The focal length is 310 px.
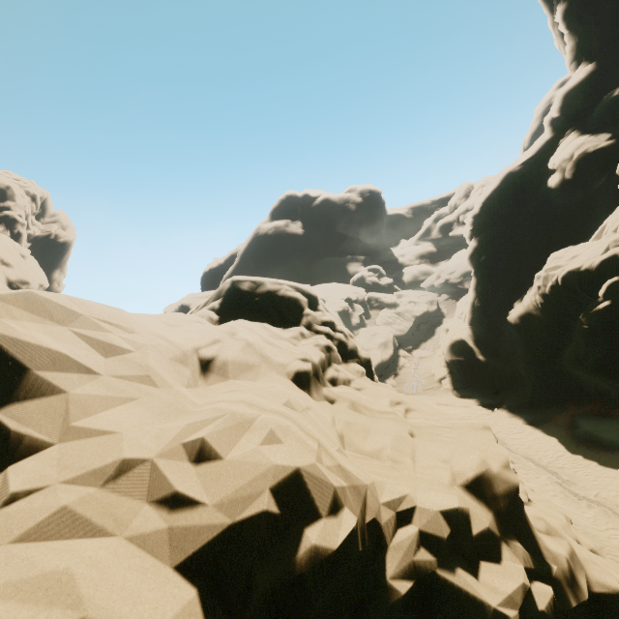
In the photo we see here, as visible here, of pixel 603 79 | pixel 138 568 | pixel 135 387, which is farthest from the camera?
pixel 603 79

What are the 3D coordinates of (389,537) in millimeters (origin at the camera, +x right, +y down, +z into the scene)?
(1195, 3412, 4637)

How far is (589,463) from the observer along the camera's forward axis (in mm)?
16812

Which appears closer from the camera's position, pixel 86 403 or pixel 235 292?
pixel 86 403

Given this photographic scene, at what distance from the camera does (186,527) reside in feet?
9.85

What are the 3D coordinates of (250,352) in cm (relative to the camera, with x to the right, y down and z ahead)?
(-133, 96, 692)

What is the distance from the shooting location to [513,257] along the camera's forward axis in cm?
2616

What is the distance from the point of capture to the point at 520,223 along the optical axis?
26.3m

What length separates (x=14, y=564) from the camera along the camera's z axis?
2373 millimetres

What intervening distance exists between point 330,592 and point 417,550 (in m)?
1.77

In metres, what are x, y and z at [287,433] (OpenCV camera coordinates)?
(-0.29, 1.67, 4.16)

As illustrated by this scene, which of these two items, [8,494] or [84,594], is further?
[8,494]

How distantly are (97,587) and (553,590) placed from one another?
6.96 meters

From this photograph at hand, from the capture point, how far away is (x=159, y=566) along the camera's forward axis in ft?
8.99

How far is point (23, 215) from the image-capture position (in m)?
57.3

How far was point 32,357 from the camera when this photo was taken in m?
3.74

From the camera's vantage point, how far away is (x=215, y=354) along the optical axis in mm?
6215

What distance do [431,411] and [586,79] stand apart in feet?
98.1

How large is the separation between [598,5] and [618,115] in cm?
893

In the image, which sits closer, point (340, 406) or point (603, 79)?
point (340, 406)

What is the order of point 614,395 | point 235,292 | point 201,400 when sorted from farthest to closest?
point 614,395, point 235,292, point 201,400

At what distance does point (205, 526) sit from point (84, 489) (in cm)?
121

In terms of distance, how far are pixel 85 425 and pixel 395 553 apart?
4498 mm
